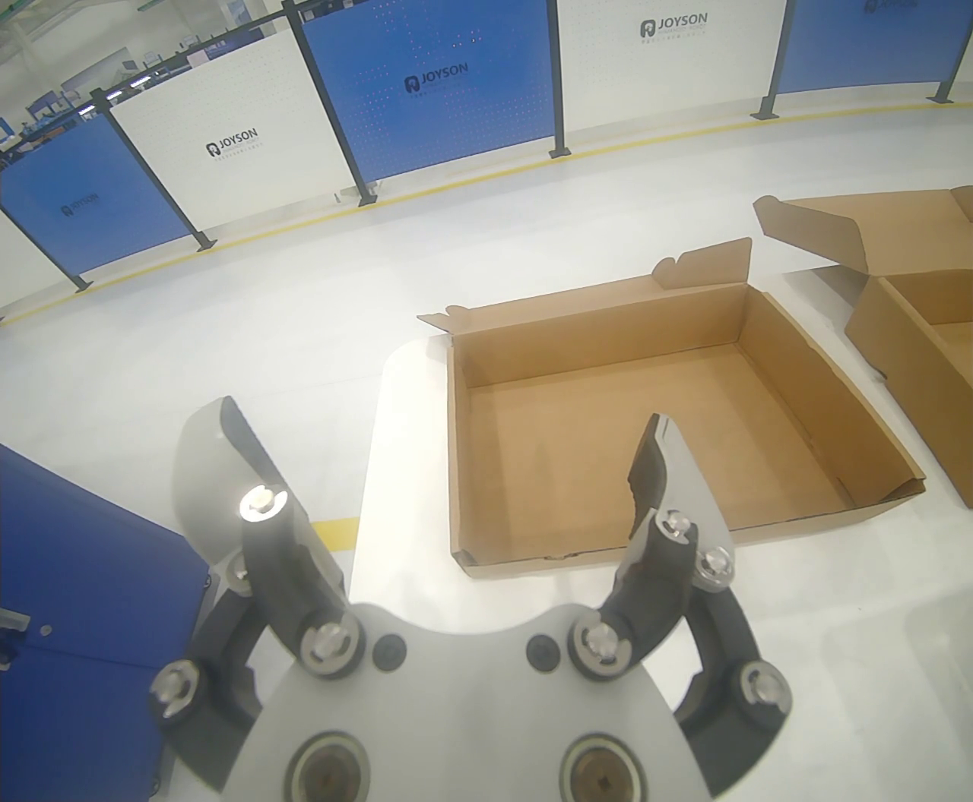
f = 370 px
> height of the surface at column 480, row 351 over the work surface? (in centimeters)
around 4.5 cm
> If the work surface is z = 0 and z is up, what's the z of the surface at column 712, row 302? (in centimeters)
around 5.4 cm
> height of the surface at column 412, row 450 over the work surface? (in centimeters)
around 0.0 cm
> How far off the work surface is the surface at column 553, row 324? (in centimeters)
around 6.0 cm
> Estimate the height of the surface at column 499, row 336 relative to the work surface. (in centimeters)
around 5.8 cm
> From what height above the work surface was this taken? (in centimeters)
around 31.4 cm
